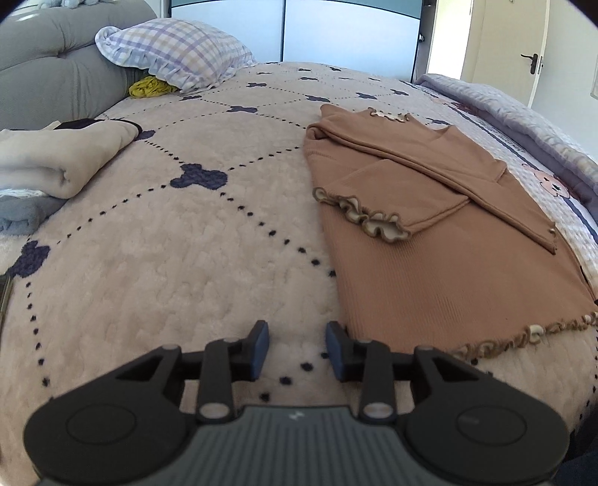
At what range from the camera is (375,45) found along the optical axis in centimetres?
129.2

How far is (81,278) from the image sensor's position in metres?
0.156

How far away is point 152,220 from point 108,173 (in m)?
0.148

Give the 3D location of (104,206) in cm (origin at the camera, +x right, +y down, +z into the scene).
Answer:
(-18.5, -5.5, 21.9)

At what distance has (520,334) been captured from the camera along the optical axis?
0.134 m

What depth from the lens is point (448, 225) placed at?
21.8cm

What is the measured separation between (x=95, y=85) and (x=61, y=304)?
675 millimetres

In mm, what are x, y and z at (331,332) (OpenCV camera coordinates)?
(16, 32, 127)

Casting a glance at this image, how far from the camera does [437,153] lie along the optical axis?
0.328 m

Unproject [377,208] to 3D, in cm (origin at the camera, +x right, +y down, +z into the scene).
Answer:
(6.3, -4.2, 20.8)

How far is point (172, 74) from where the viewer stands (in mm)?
565

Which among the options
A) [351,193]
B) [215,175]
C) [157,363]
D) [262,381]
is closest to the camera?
[157,363]

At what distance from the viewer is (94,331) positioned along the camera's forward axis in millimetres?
129

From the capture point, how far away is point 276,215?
0.225 m

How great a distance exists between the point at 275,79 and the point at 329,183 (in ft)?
2.372

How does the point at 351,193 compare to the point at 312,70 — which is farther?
the point at 312,70

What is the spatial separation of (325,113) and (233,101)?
0.245 metres

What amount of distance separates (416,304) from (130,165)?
33.2 cm

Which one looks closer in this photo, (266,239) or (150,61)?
(266,239)

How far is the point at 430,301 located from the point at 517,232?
0.603ft

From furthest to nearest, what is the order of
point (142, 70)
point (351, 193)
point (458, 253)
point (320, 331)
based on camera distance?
point (142, 70) > point (351, 193) > point (458, 253) > point (320, 331)

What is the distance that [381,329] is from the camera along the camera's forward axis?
0.141m

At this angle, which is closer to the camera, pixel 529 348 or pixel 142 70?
pixel 529 348
